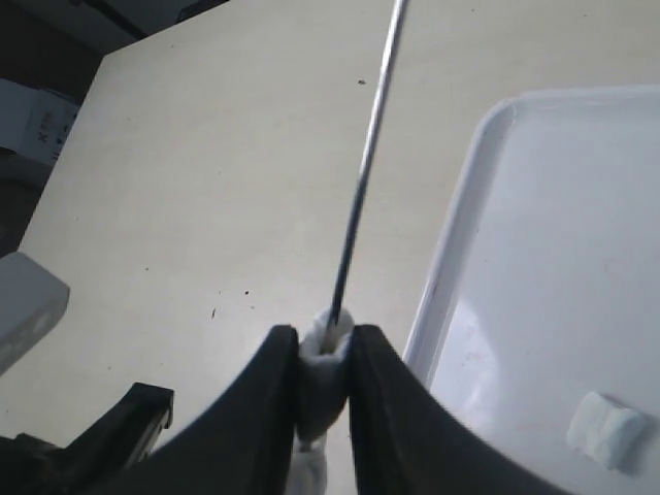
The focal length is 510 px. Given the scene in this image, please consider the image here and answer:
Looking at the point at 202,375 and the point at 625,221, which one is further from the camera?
the point at 202,375

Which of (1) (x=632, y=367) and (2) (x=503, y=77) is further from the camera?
(2) (x=503, y=77)

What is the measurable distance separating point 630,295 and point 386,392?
216 millimetres

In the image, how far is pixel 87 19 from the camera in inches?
68.86

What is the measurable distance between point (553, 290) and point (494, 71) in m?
0.17

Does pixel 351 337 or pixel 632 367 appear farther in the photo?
pixel 632 367

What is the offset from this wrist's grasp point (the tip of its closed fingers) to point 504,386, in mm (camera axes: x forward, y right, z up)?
(153, 95, -54)

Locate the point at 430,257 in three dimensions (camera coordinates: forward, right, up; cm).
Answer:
(33.6, 6.8, -2.1)

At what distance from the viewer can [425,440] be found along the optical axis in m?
0.07

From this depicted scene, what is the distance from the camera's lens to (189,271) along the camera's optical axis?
1.672 feet

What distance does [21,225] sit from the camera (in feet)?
6.25

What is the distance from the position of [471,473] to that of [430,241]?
11.13 inches

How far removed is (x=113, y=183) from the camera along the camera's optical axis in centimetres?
71.2

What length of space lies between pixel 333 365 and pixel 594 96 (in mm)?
262

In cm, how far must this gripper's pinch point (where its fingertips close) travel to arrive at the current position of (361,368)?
2.4

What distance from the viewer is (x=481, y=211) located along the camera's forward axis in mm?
322

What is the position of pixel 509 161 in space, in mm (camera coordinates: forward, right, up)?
(324, 115, 41)

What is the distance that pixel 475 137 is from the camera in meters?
0.34

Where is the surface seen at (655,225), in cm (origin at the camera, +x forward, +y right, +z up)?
(25.6, 16.3, 0.0)

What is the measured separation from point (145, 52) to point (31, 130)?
104.6 cm

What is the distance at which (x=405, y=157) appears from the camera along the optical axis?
0.38 meters

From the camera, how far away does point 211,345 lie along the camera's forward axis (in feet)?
1.45

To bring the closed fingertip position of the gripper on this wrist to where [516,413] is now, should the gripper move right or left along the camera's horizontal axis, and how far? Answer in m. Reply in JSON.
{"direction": "right", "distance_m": 0.098}

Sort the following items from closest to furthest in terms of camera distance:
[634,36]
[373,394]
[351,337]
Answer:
1. [373,394]
2. [351,337]
3. [634,36]

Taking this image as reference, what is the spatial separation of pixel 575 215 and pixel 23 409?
0.66 m

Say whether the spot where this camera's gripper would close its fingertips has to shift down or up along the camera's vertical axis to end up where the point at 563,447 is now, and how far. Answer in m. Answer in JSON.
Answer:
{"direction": "down", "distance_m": 0.074}

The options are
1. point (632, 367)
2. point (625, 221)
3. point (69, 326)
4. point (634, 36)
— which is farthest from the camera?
point (69, 326)
